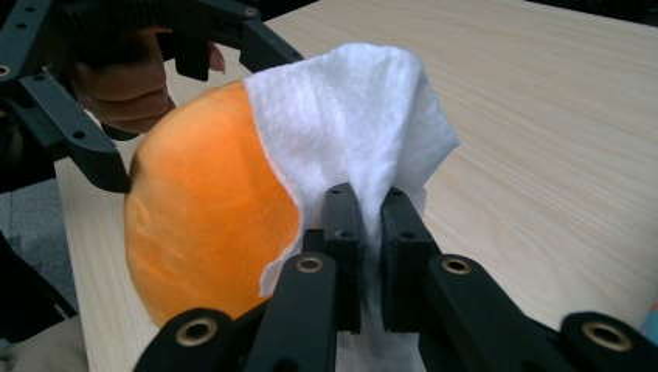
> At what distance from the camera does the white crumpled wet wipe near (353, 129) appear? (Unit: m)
0.101
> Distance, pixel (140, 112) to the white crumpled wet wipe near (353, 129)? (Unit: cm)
14.5
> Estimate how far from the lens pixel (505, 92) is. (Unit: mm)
324
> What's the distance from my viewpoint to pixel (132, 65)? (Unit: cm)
17.4
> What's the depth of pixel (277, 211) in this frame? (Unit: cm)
10.1
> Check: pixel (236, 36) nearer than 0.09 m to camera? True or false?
False
